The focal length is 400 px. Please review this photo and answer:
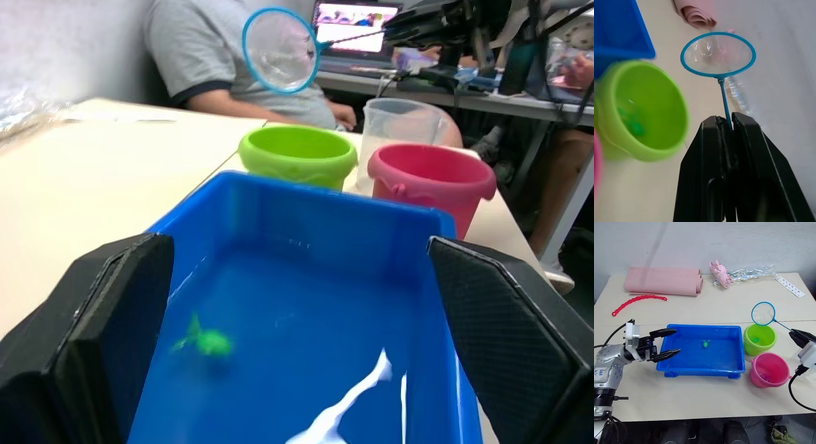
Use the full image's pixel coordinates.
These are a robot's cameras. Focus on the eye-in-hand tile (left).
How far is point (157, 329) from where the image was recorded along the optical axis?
0.272 feet

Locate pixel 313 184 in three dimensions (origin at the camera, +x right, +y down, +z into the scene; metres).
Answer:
(0.015, -0.034, 0.353)

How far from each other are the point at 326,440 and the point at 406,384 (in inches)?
2.49

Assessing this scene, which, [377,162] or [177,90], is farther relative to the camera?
[177,90]

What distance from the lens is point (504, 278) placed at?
0.227 ft

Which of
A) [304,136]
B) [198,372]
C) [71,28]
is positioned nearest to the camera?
[198,372]

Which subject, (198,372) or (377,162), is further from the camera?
(377,162)

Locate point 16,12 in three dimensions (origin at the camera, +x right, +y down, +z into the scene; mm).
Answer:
(-439, -328, 607)

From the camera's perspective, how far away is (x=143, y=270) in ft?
0.243

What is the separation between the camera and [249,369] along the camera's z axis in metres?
0.241

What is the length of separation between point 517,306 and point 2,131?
2.274 ft

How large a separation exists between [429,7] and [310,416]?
368 millimetres

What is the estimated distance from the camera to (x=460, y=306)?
0.083 meters

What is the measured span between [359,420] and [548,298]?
0.181 metres

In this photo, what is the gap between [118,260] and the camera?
71 mm

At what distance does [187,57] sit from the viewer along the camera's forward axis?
894 mm

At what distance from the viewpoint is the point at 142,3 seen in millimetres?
854
